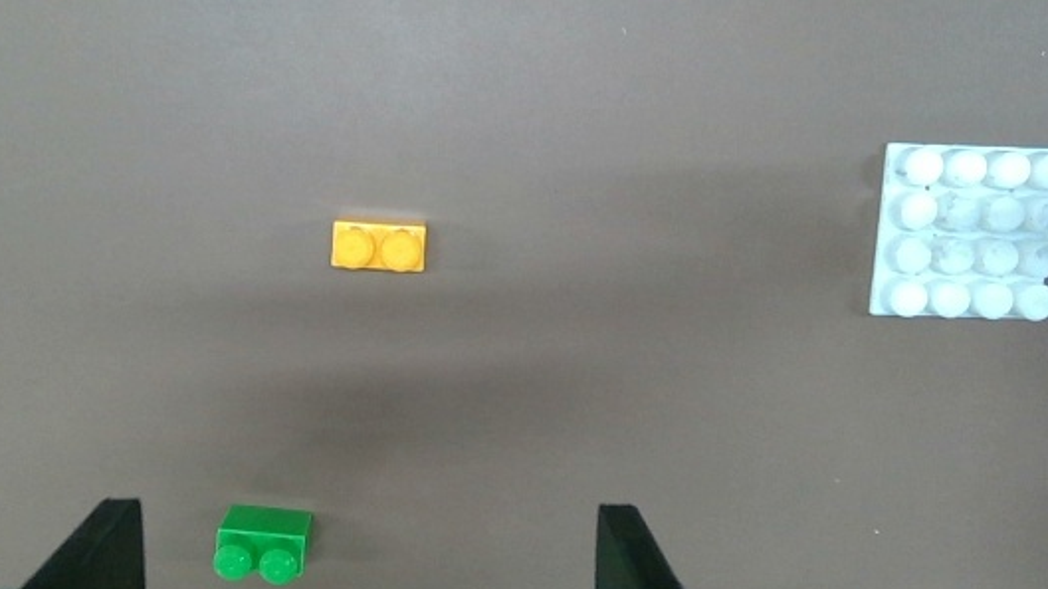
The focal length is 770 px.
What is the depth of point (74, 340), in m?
0.565
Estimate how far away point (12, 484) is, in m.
0.579
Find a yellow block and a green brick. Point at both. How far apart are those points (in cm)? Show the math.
Yellow block: pixel (391, 248), depth ≈ 51.8 cm
Green brick: pixel (260, 538), depth ≈ 54.9 cm
Difference across the image ≈ 22.9 cm
Depth difference = 54.9 − 51.8 = 3.1 cm
Straight-line distance = √(difference across the image² + depth difference²) = √(22.9² + 3.1²) = 23.1 cm
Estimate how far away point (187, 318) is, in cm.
56.4
